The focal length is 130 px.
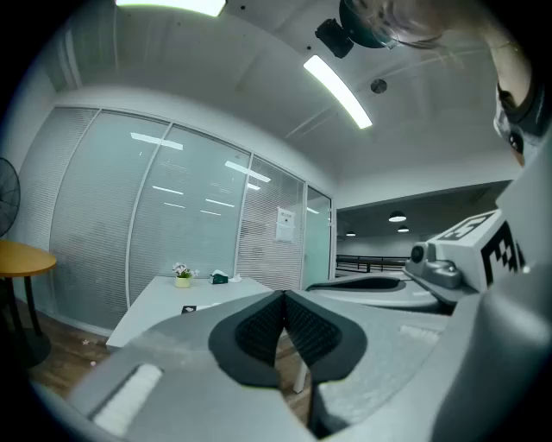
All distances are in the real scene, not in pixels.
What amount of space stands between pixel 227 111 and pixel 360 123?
5.971 ft

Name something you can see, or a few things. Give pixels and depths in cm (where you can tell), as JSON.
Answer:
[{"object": "table", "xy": [159, 297]}, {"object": "notebook", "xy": [188, 308], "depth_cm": 53.3}]

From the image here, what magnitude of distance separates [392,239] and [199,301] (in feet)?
17.444

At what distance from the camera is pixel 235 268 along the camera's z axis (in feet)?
4.377

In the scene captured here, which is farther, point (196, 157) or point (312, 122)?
point (312, 122)

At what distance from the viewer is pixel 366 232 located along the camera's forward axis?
435.5 cm

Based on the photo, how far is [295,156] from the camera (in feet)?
6.923

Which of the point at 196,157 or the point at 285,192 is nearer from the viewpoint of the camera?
the point at 196,157

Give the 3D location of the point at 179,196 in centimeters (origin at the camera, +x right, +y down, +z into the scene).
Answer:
(-95.3, -25.8, 108.3)

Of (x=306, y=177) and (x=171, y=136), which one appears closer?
(x=171, y=136)

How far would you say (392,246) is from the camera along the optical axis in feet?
11.657

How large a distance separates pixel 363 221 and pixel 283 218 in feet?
13.766

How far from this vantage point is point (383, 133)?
1933 mm

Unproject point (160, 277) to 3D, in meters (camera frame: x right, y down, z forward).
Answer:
(-1.032, 0.485, 0.871)

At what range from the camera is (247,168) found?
1.558m

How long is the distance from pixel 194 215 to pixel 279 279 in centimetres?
128.2

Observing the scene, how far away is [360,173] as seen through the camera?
2.285 meters

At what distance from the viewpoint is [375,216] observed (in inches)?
165.21
